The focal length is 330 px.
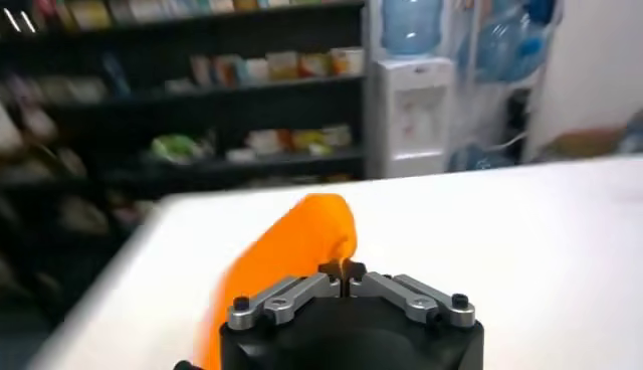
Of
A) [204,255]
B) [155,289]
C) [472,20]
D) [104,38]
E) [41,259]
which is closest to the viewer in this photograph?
[155,289]

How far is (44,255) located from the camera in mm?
1909

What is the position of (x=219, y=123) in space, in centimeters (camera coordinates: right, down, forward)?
(-56.4, -37.0, 182.5)

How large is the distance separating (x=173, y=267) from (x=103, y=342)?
13.0cm

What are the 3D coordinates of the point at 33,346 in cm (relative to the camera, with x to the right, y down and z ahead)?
(-128.8, 69.6, 147.1)

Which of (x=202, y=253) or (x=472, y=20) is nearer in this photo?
(x=202, y=253)

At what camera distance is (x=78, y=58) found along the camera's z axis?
1668mm

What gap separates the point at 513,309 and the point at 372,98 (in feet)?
4.79

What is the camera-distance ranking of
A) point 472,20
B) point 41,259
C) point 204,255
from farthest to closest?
point 41,259, point 472,20, point 204,255

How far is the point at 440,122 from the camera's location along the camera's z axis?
60.58 inches

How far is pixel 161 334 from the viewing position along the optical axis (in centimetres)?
39.5

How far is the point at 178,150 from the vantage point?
1.63 metres

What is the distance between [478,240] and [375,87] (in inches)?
50.78

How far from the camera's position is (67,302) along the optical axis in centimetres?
156.9

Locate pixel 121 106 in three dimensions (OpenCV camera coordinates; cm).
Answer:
(-107.2, -44.9, 175.6)

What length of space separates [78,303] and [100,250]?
0.39 m

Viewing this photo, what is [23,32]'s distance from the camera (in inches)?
55.21

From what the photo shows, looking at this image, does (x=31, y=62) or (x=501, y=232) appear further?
(x=31, y=62)

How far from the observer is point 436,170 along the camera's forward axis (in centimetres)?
164.5

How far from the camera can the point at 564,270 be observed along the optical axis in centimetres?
42.7

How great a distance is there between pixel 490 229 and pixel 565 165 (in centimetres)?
30.8

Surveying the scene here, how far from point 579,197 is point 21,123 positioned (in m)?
1.97
